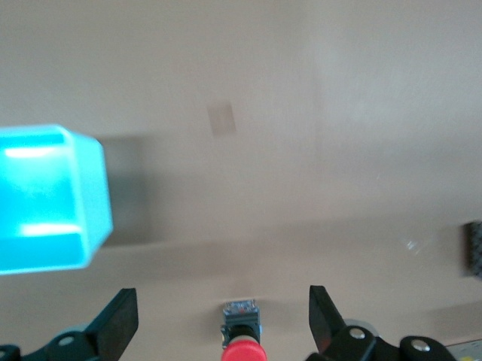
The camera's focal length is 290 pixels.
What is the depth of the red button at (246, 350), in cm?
25.3
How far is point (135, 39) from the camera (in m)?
0.269
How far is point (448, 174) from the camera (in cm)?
31.0
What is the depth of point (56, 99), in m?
0.272
